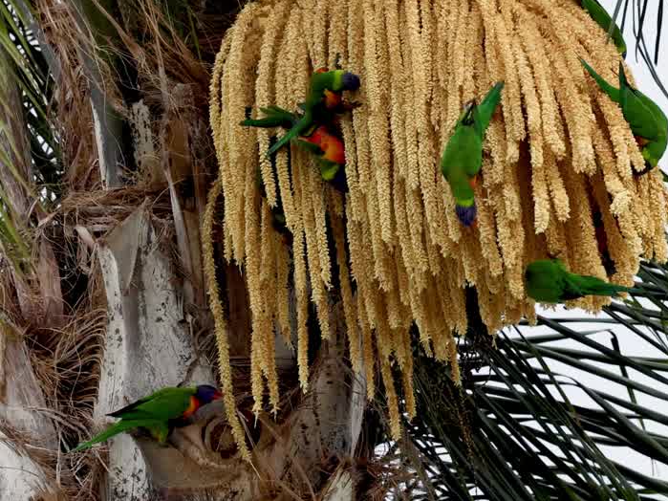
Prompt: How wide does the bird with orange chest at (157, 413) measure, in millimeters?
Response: It measures about 88 mm.

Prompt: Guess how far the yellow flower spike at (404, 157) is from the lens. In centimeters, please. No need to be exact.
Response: It's 323 cm away.

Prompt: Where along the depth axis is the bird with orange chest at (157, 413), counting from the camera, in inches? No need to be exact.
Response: Approximately 141 in.

